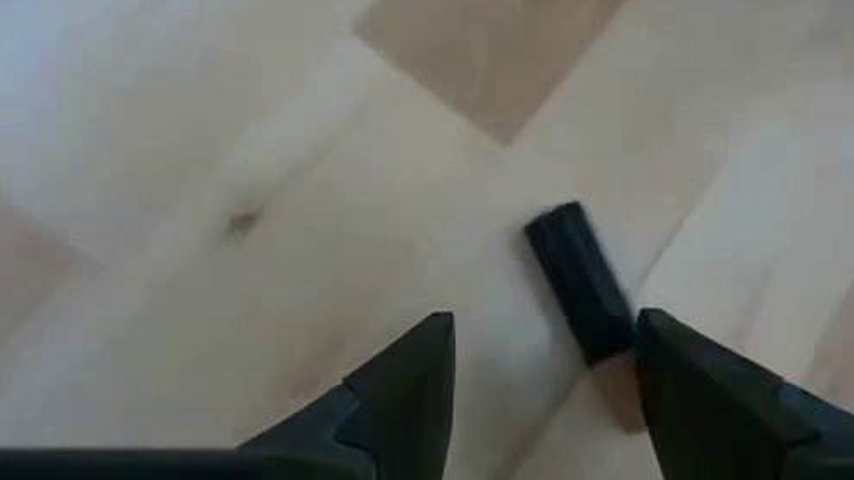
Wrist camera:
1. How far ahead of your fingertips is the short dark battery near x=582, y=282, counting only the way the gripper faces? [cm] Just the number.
1.4
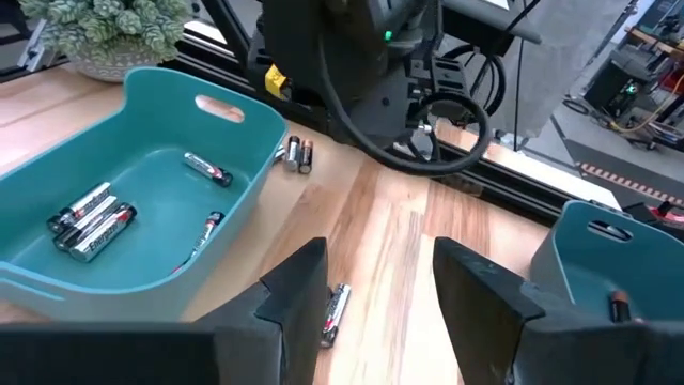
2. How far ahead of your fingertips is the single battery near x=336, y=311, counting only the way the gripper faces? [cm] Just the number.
11.1
